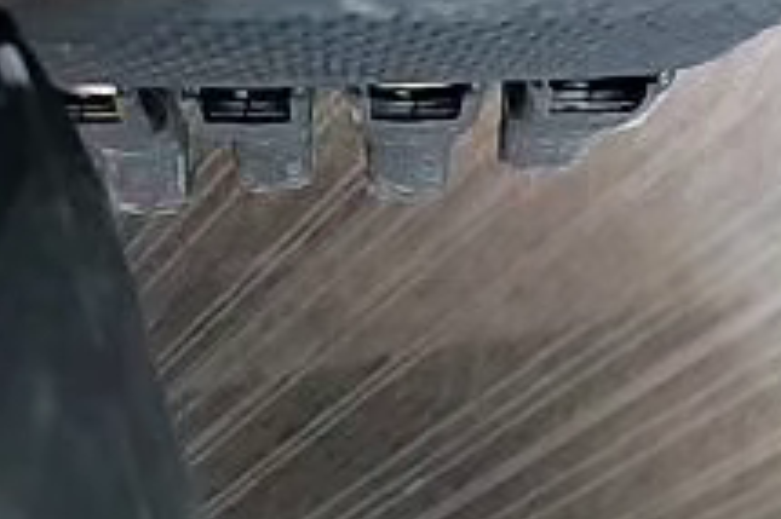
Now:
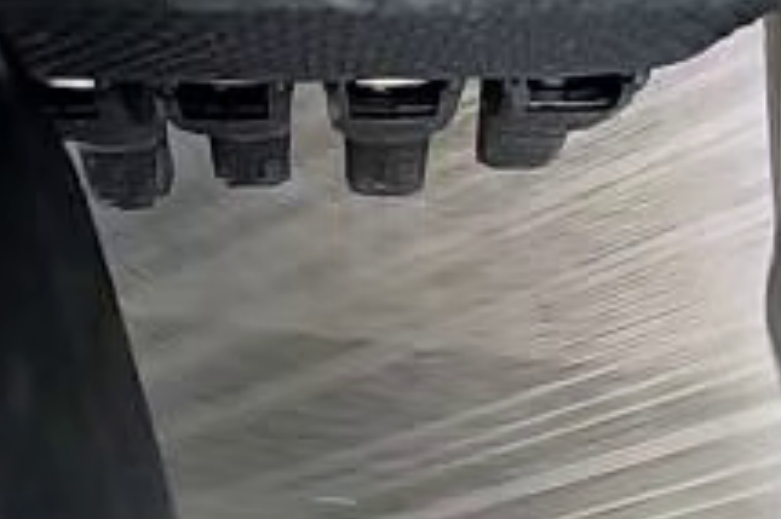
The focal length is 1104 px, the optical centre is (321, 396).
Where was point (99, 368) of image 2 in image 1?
on the gripper
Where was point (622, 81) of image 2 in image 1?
on the gripper
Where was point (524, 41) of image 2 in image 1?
on the gripper
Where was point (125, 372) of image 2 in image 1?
on the gripper
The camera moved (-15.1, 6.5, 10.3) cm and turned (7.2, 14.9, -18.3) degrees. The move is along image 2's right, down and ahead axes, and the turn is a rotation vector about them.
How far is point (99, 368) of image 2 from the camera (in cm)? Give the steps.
In image 1: it moves with the camera, so can't triangulate
Depth by eye ≈ 8.4 cm
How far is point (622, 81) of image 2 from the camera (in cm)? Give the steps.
In image 1: it moves with the camera, so can't triangulate
Depth by eye ≈ 10.5 cm
